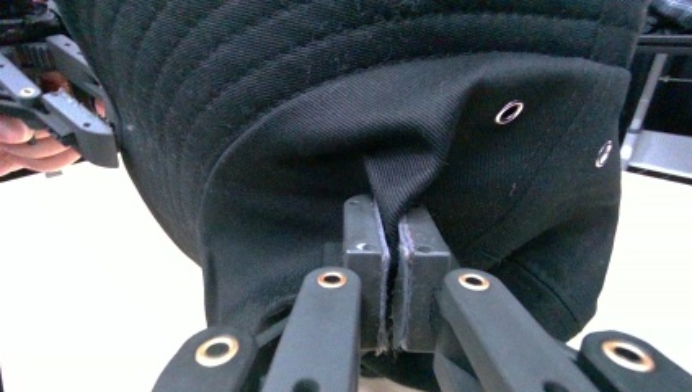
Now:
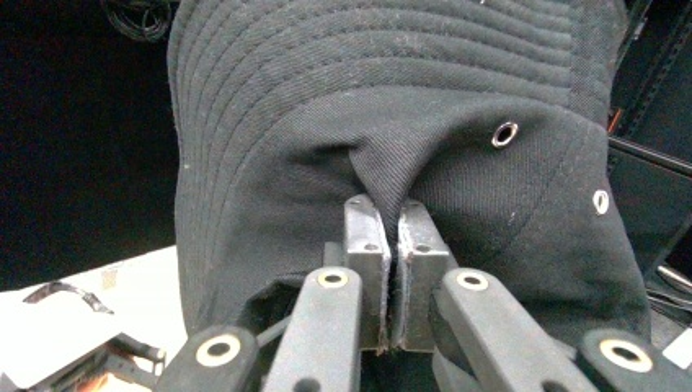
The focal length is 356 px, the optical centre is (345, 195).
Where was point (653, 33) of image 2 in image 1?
out of view
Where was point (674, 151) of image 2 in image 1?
hidden
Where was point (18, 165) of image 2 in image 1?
out of view
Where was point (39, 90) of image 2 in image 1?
out of view
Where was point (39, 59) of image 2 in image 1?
out of view
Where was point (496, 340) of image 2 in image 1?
on the gripper
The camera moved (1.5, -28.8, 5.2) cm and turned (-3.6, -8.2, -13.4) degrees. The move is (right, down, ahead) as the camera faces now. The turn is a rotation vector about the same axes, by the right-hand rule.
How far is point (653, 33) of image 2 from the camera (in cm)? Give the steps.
Match in image 1: out of view, so can't triangulate
Estimated depth ≈ 144.5 cm
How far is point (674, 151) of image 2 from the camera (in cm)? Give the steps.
Match in image 1: hidden, so can't triangulate
Estimated depth ≈ 145.5 cm
